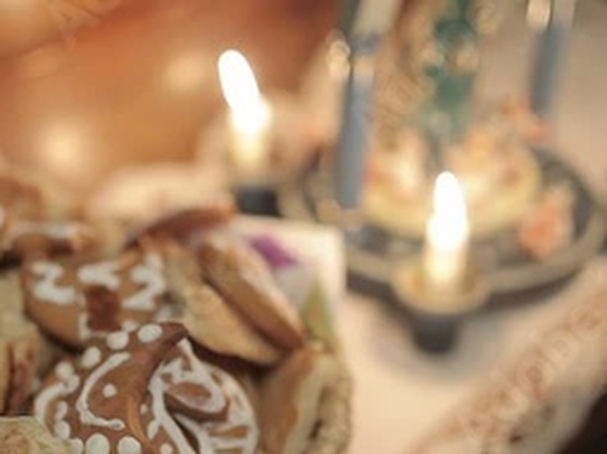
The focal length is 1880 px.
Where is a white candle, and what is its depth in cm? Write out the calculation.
Pixel: (446, 238)
Edges: (443, 293), (448, 172)
Span in the image = √((448 − 443)² + (293 − 172)²) = 121 px
Physical span ≈ 5.8 cm
Depth = focal length × physical span ÷ span in the image = 1880 × 5.8 ÷ 121 = 90.1 cm
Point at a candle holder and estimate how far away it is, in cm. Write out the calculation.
Pixel: (486, 250)
Edges: (284, 215), (601, 248)
Span in the image = √((601 − 284)² + (248 − 215)²) = 319 px
Physical span ≈ 16.1 cm
Depth = focal length × physical span ÷ span in the image = 1880 × 16.1 ÷ 319 = 94.9 cm
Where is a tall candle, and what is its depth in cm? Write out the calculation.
Pixel: (355, 134)
Edges: (346, 207), (363, 58)
Span in the image = √((363 − 346)² + (207 − 58)²) = 150 px
Physical span ≈ 7.5 cm
Depth = focal length × physical span ÷ span in the image = 1880 × 7.5 ÷ 150 = 94.0 cm
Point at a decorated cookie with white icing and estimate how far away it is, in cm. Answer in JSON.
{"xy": [110, 400], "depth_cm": 73.1}
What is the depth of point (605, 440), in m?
0.90
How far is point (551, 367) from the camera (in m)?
0.91
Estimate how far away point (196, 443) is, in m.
0.75
